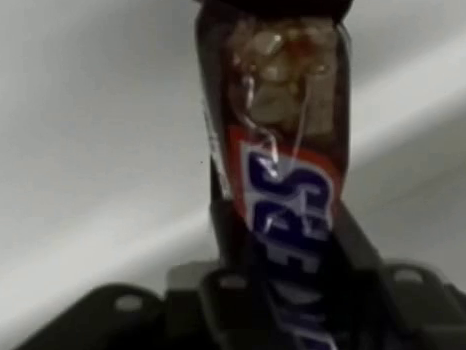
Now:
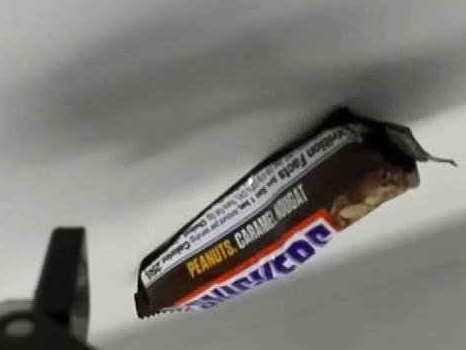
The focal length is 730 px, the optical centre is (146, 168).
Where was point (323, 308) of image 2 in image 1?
hidden
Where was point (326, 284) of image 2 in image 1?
hidden
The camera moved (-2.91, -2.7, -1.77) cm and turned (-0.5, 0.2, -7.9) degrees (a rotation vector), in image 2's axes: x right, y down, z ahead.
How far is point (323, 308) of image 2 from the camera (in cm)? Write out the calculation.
Match in image 1: hidden, so can't triangulate
Estimated depth ≈ 40.7 cm
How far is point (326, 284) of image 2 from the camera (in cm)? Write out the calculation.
Match in image 1: hidden, so can't triangulate
Estimated depth ≈ 38.8 cm
